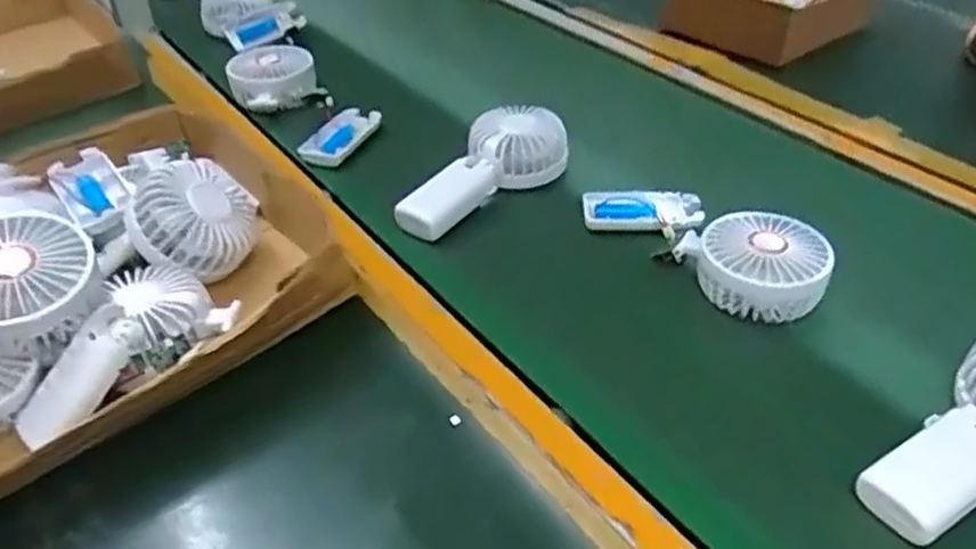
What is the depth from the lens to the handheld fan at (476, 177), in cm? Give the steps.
Edge pixels: (393, 211), (564, 124)
Physical span parallel to the image plane ≈ 16.2 cm
Apparent span = √((564 − 393)² + (211 − 124)²) = 192 px
Focal length ≈ 800 px
Distance = focal length × physical span / apparent span = 800 × 16.2 / 192 = 67.5 cm
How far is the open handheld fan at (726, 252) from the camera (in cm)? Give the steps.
Edge pixels: (584, 222), (830, 281)
Physical span parallel to the image plane ≈ 19.0 cm
Apparent span = √((830 − 584)² + (281 − 222)²) = 253 px
Distance = focal length × physical span / apparent span = 800 × 19.0 / 253 = 60.1 cm
